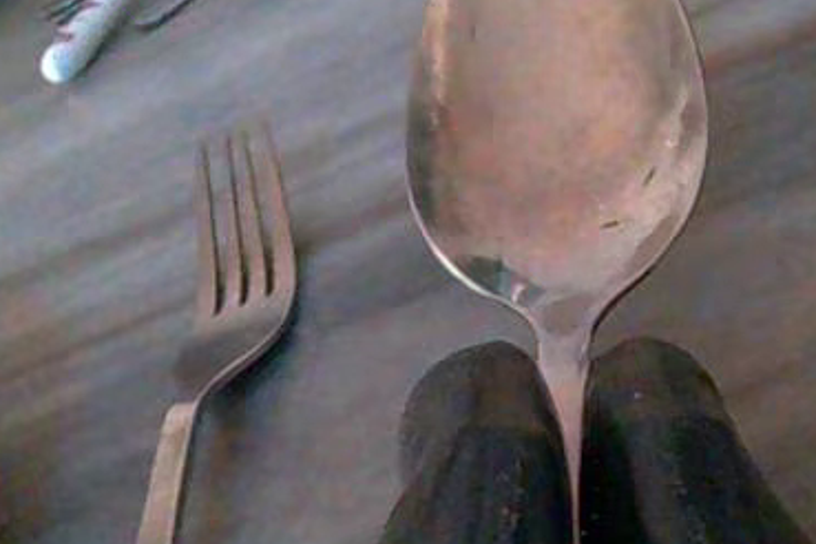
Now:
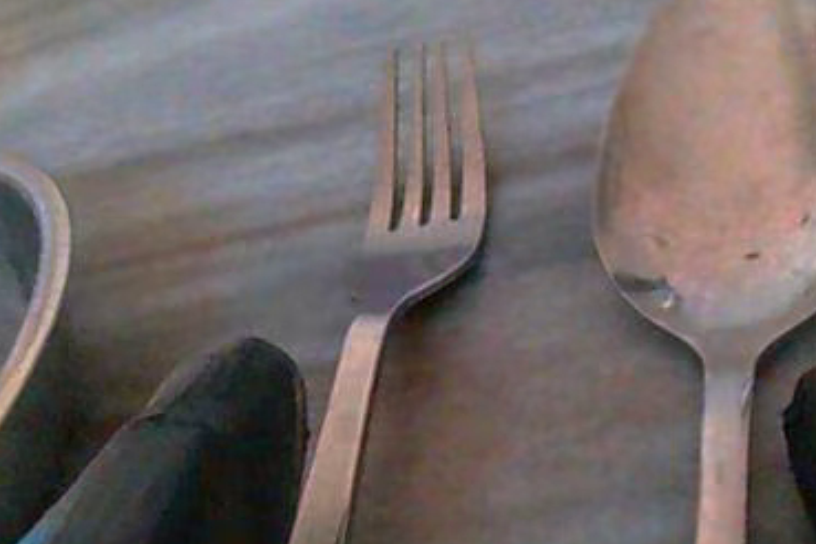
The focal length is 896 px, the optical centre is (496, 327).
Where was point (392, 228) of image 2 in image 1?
[217, 311]
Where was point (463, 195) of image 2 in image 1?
[275, 271]
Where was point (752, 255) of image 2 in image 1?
moved
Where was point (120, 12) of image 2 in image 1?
out of view
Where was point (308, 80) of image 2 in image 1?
[148, 179]
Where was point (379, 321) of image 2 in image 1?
[191, 405]
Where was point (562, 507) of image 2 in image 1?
out of view
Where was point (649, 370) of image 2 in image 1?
hidden
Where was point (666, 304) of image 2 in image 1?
moved
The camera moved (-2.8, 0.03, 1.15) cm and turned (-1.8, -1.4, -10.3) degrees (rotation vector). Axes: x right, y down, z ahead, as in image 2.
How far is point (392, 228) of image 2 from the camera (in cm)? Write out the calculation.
Match in image 1: (217, 311)
Lens distortion: small
With the camera's turn undone = (217, 311) rotated by (1.8, 1.4, 10.3) degrees = (250, 236)
Shift in x = 250 - 392 = -142 px
Pixels from centre = 250 - 496 = -246 px
Depth = (focal length * move right - pixels from centre * move ahead) / shift = (896 * (-2.8) - (-246) * 1.15) / (-142) = (-2508.8 - (-282.9)) / (-142) = -2225.9 / (-142) = 15.7 cm
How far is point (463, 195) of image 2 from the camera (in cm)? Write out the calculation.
Match in image 1: (275, 271)
Lens distortion: small
With the camera's turn undone = (275, 271) rotated by (1.8, 1.4, 10.3) degrees = (313, 207)
Shift in x = 313 - 463 = -150 px
Pixels from centre = 313 - 496 = -183 px
Depth = (focal length * move right - pixels from centre * move ahead) / shift = (896 * (-2.8) - (-183) * 1.15) / (-150) = (-2508.8 - (-210.45)) / (-150) = -2298.35 / (-150) = 15.3 cm
